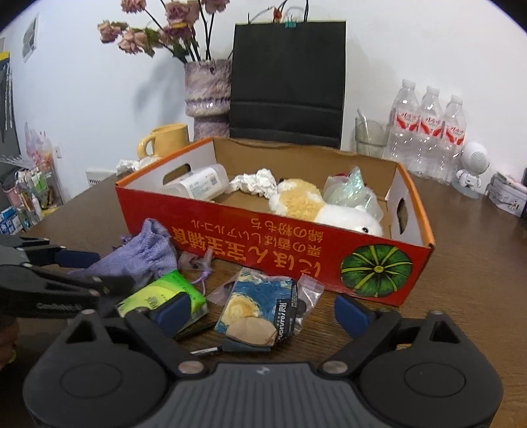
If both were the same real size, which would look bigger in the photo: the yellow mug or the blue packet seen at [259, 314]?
the blue packet
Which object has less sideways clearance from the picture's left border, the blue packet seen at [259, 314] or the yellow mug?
the yellow mug
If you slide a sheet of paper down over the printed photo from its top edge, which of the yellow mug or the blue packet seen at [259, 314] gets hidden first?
the yellow mug
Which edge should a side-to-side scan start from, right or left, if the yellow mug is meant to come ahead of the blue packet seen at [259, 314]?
left
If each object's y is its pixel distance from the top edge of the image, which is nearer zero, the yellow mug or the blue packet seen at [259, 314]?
the yellow mug
